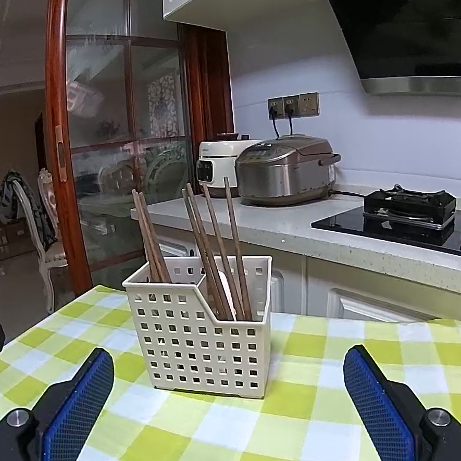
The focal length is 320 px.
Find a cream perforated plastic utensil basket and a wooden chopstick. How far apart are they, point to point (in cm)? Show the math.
Cream perforated plastic utensil basket: pixel (190, 351), depth ≈ 34.2 cm
Wooden chopstick: pixel (243, 286), depth ≈ 36.2 cm
Gap across the image ≈ 9.1 cm
Depth gap = 36.2 − 34.2 = 2.0 cm
Straight-line distance = √(gap across the image² + depth gap²) = √(9.1² + 2.0²) = 9.3 cm
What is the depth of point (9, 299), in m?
2.536
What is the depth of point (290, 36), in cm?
107.1
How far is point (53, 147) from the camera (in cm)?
103.6
